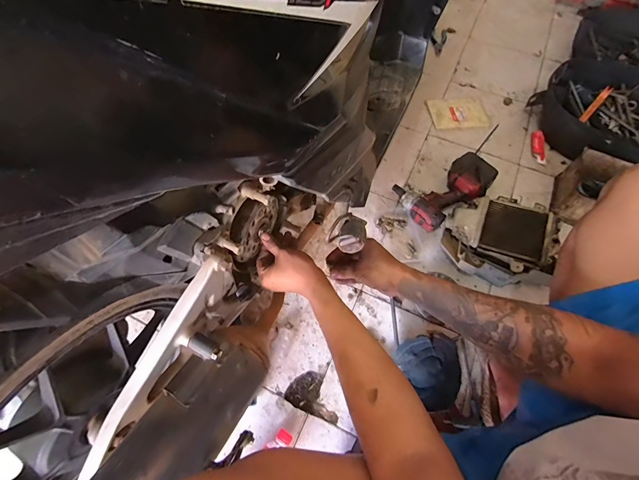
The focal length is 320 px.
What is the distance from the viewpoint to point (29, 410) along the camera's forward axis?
0.40 meters

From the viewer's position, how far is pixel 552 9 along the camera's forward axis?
5.182 feet

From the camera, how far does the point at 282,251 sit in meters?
0.50

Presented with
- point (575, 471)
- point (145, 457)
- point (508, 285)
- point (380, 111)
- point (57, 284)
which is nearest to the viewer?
point (575, 471)

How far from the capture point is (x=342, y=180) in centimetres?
37.4

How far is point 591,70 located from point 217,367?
1459mm

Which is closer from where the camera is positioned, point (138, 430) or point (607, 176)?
point (138, 430)

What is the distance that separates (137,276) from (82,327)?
7.6cm

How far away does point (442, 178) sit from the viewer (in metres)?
1.00

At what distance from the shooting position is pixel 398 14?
2.539ft

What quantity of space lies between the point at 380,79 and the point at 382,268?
48.7cm

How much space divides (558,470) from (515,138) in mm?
1082

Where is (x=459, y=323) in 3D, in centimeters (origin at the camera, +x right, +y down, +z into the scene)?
(19.2, 11.5, 43.8)

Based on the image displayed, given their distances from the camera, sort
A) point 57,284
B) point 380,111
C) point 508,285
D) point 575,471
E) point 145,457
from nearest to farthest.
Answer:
point 575,471 < point 57,284 < point 145,457 < point 380,111 < point 508,285

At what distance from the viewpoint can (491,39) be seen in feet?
4.57

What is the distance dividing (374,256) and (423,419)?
8.80 inches

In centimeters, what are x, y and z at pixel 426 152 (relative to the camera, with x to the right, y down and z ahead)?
(35.2, -28.7, 104.6)

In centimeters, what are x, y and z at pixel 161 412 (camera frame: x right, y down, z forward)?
(-20.7, 22.7, 41.9)

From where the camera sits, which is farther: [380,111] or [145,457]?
[380,111]

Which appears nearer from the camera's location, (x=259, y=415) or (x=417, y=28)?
(x=259, y=415)

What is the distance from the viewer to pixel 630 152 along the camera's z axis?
0.90 m

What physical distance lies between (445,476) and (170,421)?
0.33 meters

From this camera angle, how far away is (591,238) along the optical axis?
0.44m
